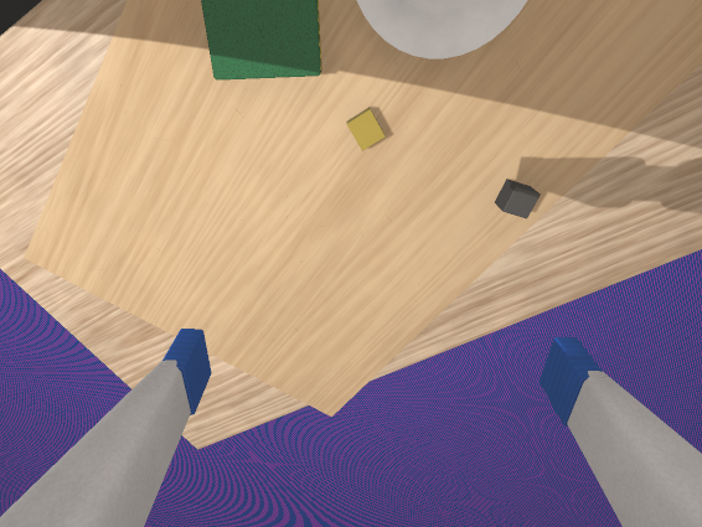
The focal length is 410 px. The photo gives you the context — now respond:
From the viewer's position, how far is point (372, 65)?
0.359 m

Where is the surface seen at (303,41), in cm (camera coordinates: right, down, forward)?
(-3.9, -18.0, 32.7)

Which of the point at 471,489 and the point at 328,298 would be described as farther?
the point at 471,489

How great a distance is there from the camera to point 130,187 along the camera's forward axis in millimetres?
409

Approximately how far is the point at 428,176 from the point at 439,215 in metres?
0.044

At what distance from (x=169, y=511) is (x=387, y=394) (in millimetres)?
1490

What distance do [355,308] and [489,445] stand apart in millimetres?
1863

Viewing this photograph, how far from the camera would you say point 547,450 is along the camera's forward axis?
6.674 feet

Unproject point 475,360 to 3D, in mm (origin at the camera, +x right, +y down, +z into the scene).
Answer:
(526, 409, 1747)

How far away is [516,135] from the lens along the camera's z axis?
1.285ft

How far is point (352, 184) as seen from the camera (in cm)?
41.2

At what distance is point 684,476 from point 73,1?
47.0cm

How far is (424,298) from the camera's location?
48.0 cm

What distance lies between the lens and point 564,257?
458 mm

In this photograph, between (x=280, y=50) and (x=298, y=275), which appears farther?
(x=298, y=275)

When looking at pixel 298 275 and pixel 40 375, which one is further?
pixel 40 375

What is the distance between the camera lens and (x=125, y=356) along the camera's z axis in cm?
51.9
